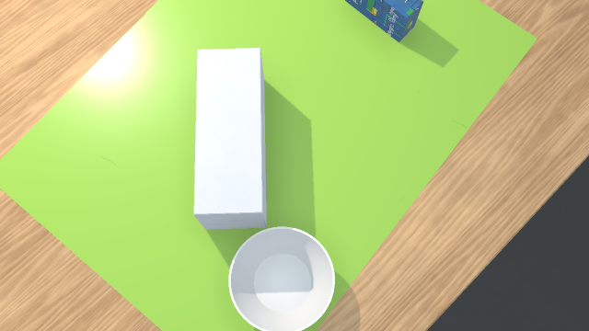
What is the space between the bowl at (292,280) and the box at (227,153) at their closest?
approximately 0.008 m

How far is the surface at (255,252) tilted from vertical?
approximately 36°

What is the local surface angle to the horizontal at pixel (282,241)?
approximately 54°

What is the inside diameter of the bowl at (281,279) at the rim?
approximately 0.103 m

